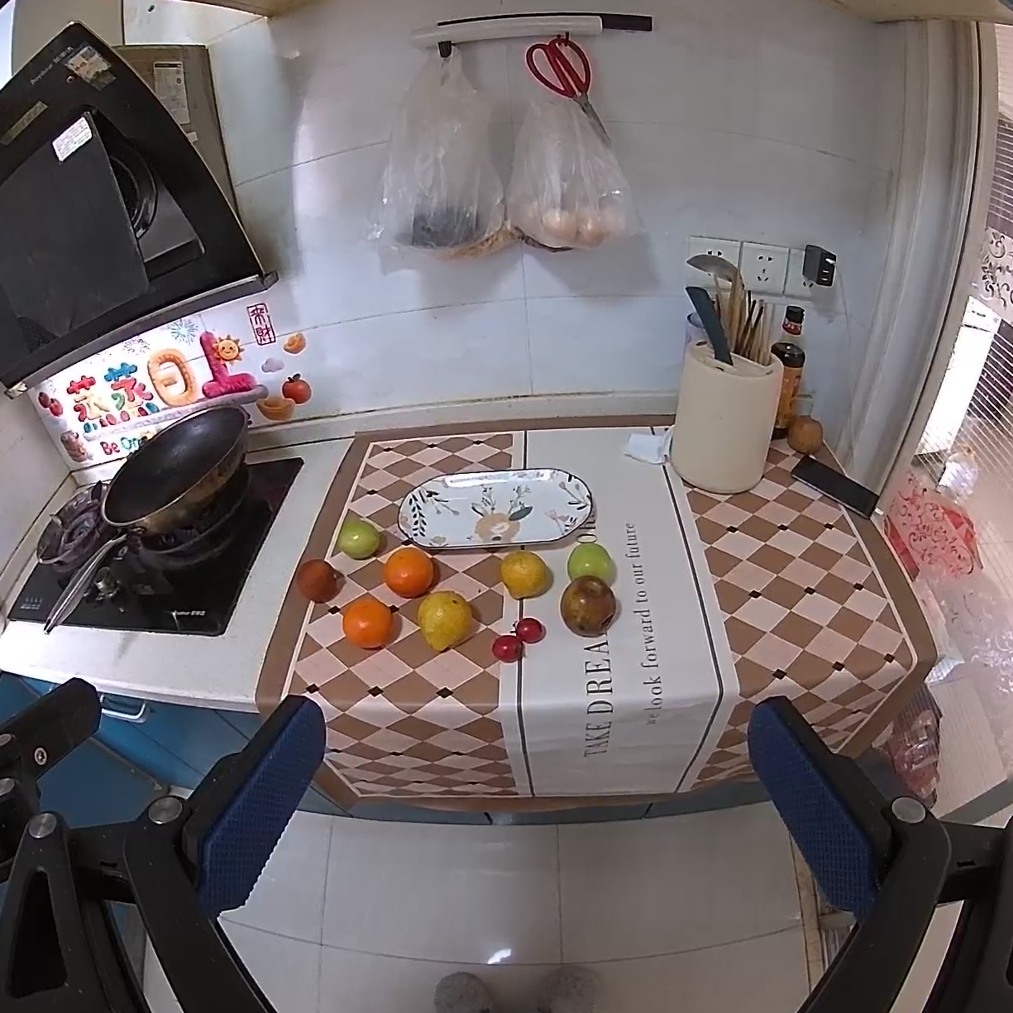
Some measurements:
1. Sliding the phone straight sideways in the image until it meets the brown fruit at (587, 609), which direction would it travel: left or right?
left
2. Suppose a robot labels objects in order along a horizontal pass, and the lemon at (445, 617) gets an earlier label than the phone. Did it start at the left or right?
left
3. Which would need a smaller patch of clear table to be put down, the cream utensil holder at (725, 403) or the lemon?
the lemon
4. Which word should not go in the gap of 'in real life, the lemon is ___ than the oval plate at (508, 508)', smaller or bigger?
bigger
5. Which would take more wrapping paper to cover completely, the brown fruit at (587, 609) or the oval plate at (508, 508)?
the oval plate
